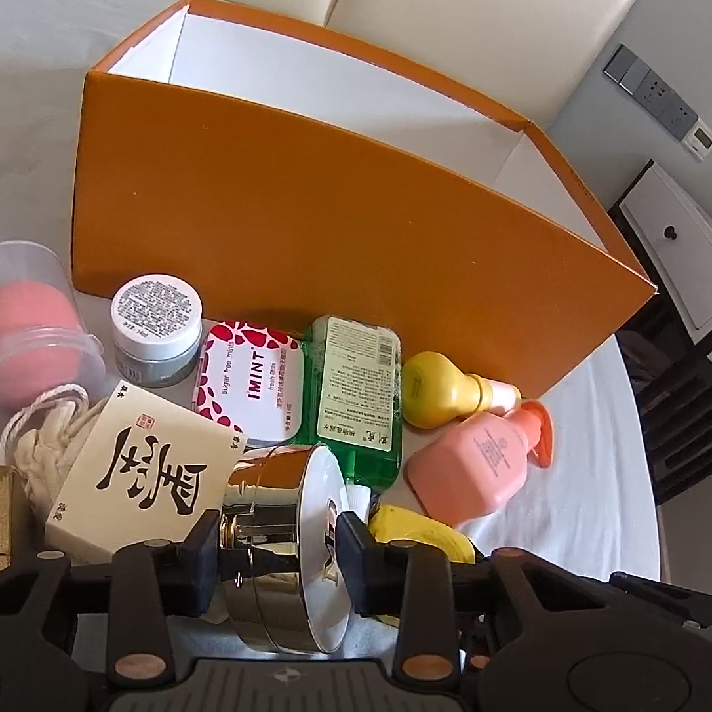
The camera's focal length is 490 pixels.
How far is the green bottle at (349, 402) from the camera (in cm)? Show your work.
Physical span ≈ 4.6 cm
Edge pixels: (302, 399), (400, 406)
Span in pixels = √((400 - 302)² + (406 - 399)²) = 98 px
Distance = focal length × physical span / span in pixels = 490 × 4.6 / 98 = 23.0 cm
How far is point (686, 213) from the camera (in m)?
0.616
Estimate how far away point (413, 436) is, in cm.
25.0
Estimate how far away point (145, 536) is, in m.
0.158
